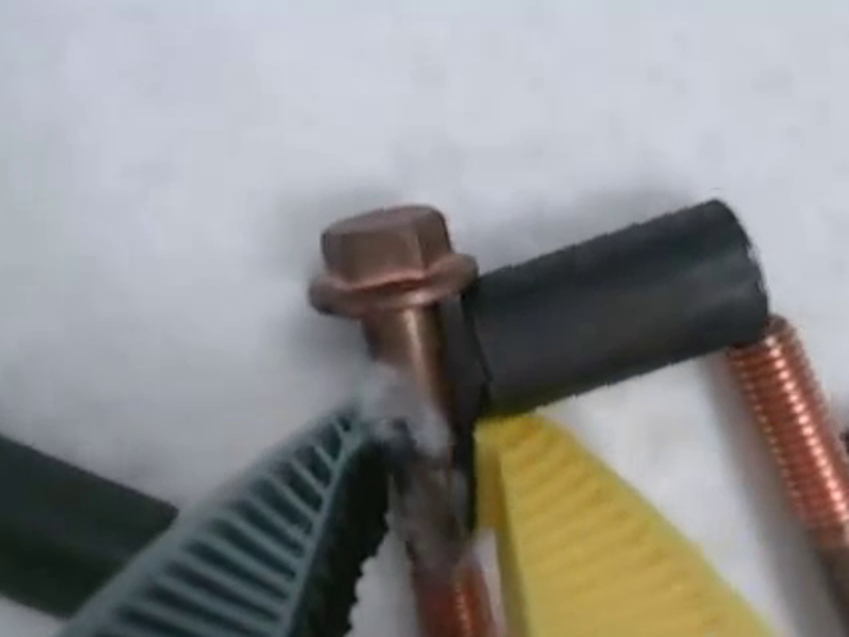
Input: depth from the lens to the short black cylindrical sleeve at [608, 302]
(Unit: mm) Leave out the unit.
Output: 109
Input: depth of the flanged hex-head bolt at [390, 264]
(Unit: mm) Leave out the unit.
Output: 105
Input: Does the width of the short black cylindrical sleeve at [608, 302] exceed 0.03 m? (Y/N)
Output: N
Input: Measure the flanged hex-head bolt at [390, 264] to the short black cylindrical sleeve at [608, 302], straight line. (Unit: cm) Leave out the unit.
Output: 2.7
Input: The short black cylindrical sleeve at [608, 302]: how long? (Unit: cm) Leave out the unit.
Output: 3.6
